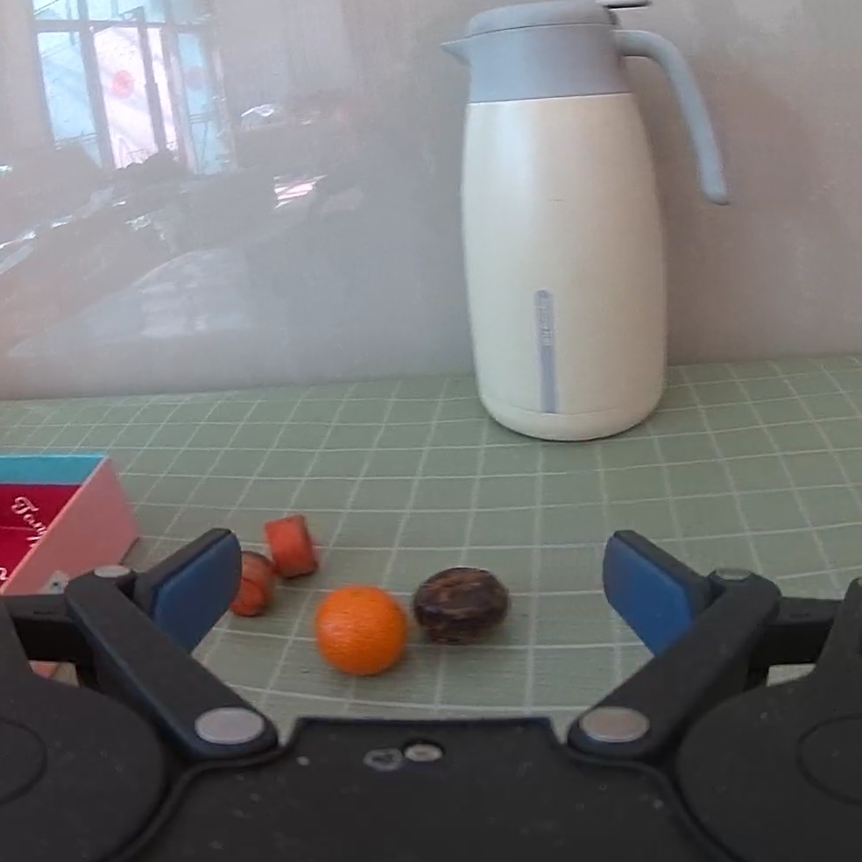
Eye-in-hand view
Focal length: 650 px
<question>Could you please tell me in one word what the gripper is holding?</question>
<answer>Nothing</answer>
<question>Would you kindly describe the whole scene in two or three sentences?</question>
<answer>A tall cream jug with a grey lid and handle stands on a green checked surface in front of a shiny, pale wall. Nearer the camera are a round orange fruit, a dark brown oval object and some reddish-orange chunks, with part of a pink box on the left. The dark jaws of a gripper are in the foreground.</answer>
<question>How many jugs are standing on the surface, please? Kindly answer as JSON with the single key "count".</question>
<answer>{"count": 1}</answer>
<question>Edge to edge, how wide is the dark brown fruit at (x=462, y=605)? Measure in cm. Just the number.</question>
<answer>4.1</answer>
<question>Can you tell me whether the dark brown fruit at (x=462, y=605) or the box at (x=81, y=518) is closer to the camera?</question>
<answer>dark brown fruit</answer>
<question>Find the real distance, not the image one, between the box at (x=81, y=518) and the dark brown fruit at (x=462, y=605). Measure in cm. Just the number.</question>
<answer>20.8</answer>
